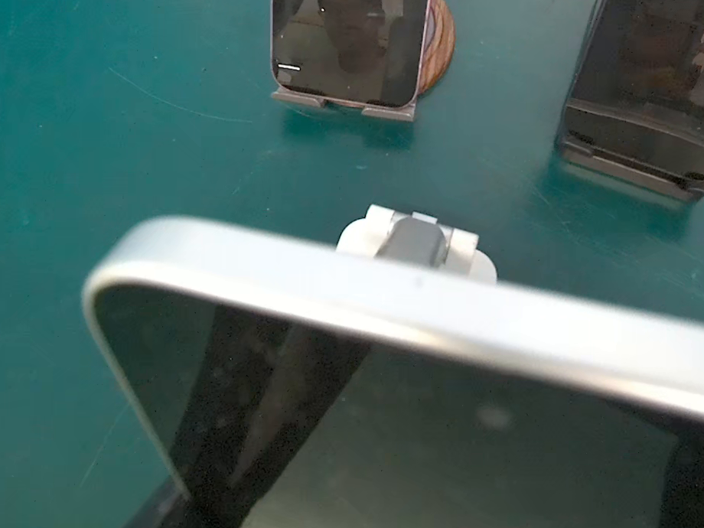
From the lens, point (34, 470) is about 201 mm away.
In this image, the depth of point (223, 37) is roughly 287 mm.
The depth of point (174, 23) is 292 mm.
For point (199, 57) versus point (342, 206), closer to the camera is point (342, 206).
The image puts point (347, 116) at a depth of 260 mm.
